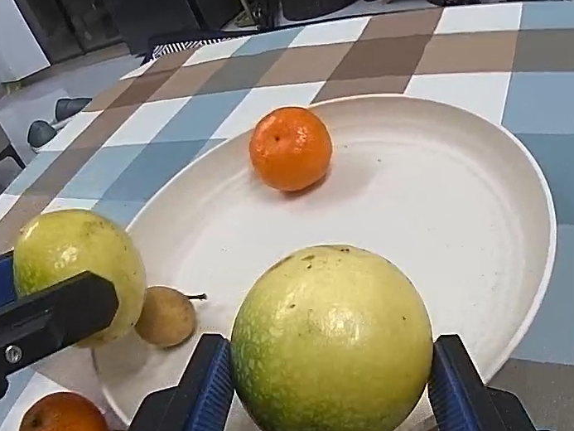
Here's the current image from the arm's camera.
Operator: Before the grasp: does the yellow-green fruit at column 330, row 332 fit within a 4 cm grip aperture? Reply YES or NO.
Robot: NO
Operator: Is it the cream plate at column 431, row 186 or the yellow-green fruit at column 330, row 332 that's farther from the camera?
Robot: cream plate
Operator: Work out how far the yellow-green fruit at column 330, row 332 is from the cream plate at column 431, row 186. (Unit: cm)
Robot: 17.2
